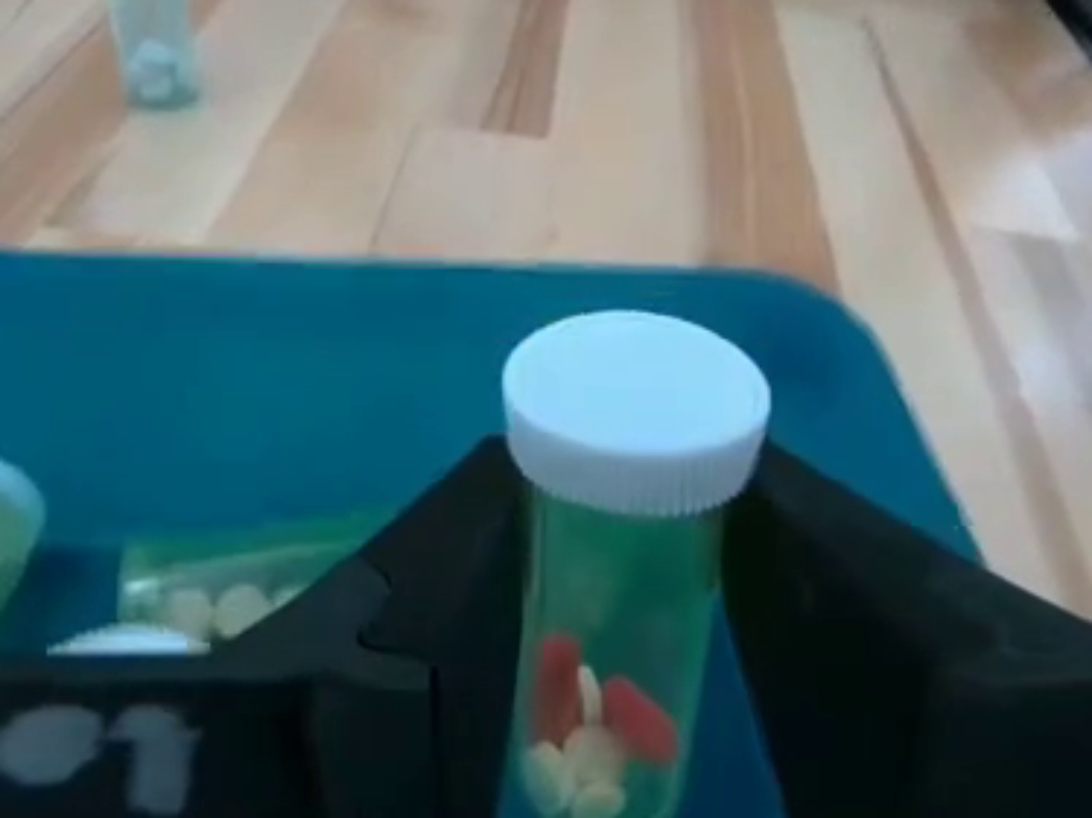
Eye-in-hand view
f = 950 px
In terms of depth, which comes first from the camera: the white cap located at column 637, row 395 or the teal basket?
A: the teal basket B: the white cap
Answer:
B
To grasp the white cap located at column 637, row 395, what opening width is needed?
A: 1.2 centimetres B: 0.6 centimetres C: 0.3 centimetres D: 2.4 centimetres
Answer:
D
